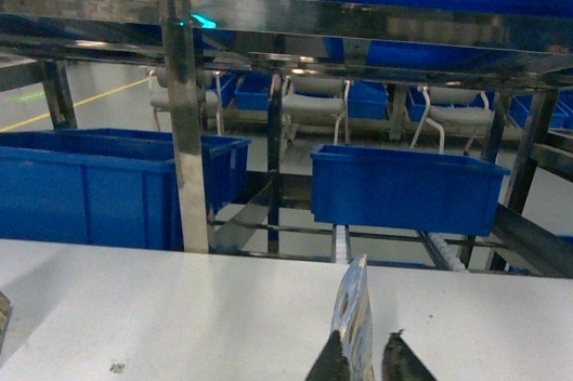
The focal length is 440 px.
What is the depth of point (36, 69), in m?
1.226
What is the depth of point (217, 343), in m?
0.496
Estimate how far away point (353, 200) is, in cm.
105.6
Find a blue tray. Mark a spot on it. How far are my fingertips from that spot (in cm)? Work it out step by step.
Where the fingertips would meet: at (364, 343), depth ~ 10.1 cm
Blue tray: at (364, 186), depth ~ 104.1 cm
Forward = object depth - fingertip depth = 104.1 - 10.1 = 94.0 cm
Right of the fingertips ~ 8.3 cm
Down from the fingertips ~ -16.3 cm
Distance = sqrt(forward**2 + right**2 + down**2) = sqrt(94.0**2 + 8.3**2 + (-16.3)**2) = 95.8 cm
